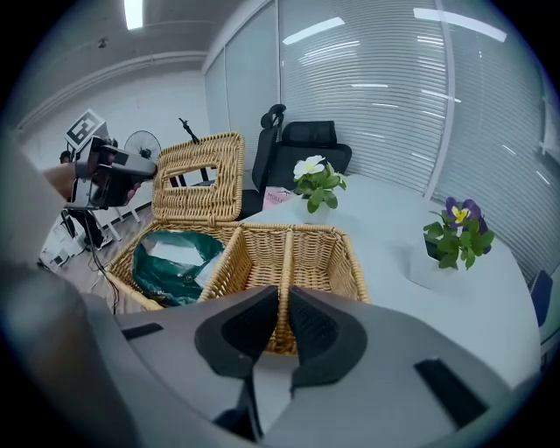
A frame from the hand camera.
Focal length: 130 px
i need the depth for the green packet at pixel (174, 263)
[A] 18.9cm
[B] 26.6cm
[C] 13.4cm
C
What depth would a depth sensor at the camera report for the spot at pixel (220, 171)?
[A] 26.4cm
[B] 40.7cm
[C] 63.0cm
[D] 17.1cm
D
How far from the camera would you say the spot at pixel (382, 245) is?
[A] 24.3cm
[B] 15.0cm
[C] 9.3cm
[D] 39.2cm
A
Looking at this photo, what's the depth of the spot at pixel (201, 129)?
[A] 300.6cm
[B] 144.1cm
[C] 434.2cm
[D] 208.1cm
D
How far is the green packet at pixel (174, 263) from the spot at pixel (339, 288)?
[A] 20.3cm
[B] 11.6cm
A
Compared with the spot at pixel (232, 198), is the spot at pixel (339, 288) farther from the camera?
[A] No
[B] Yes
A
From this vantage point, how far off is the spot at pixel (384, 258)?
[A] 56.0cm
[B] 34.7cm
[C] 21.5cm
C
